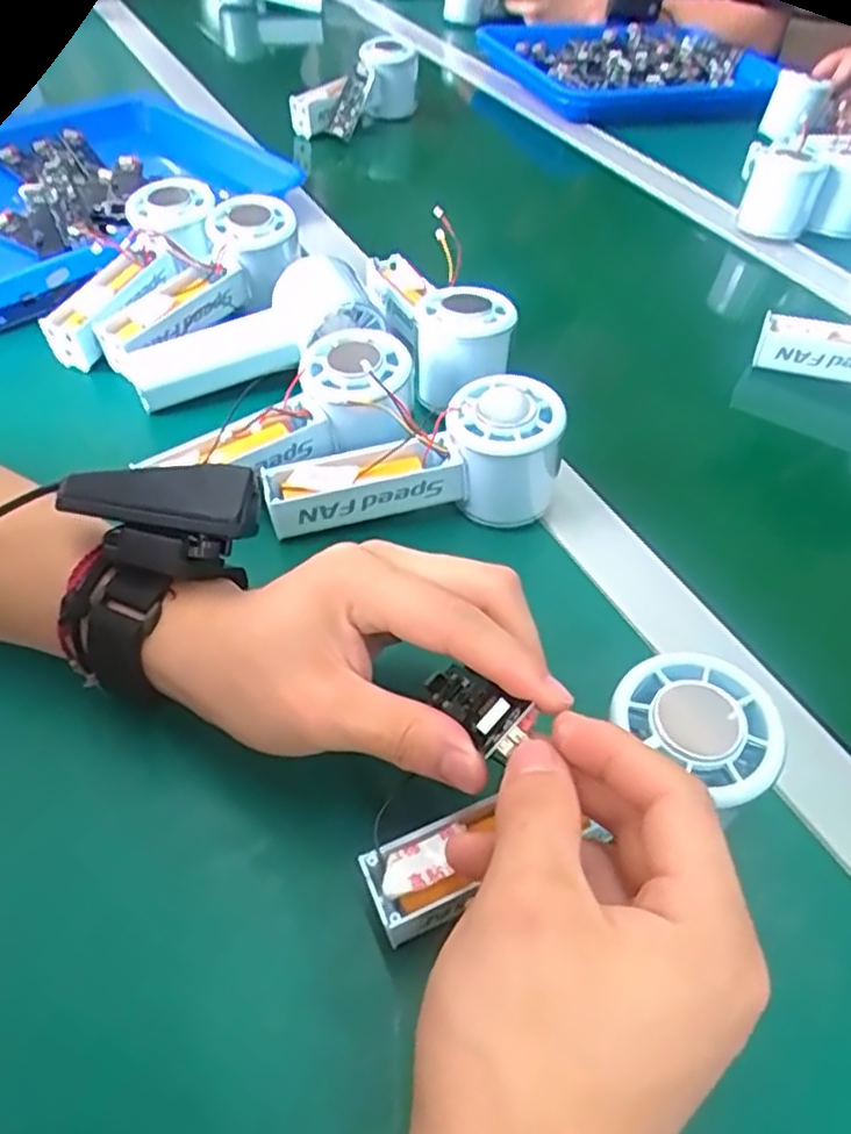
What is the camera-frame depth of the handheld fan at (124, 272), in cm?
48.8
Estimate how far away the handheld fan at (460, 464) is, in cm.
38.8
